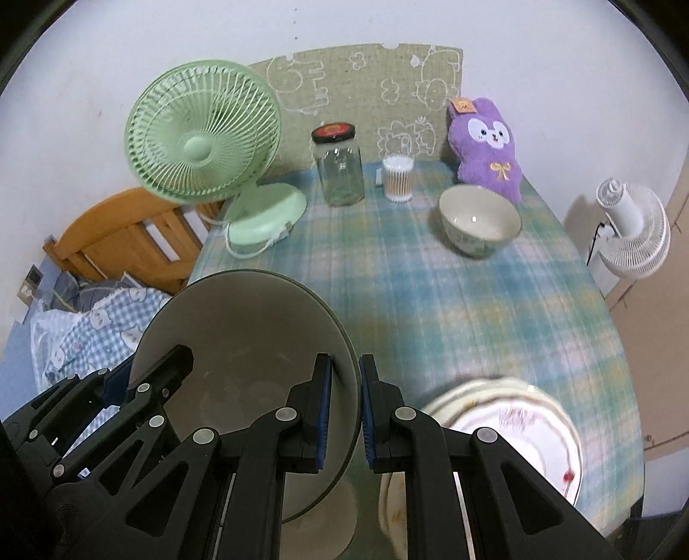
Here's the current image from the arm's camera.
Prompt: Is the small cream bowl near x=479, y=220 in excess of 20 centimetres from the lens? True or false?
Response: true

Prompt: From where the camera sits, does the plaid tablecloth near x=431, y=293 lie nearer than point x=238, y=365? True or false?
Response: false

Prompt: In terms of distance to the camera, which is greater: point x=204, y=303 or point x=513, y=293?
Response: Point x=513, y=293 is the more distant one.

Prompt: please estimate depth for point x=344, y=324
No need to be exact.
Response: I'd estimate 33 centimetres.

Prompt: Distance of point x=479, y=185 from camera < 20 centimetres? True or false?
Response: false

Prompt: Camera-to-point x=228, y=426 range? No need to be exact.
Response: 14 centimetres.

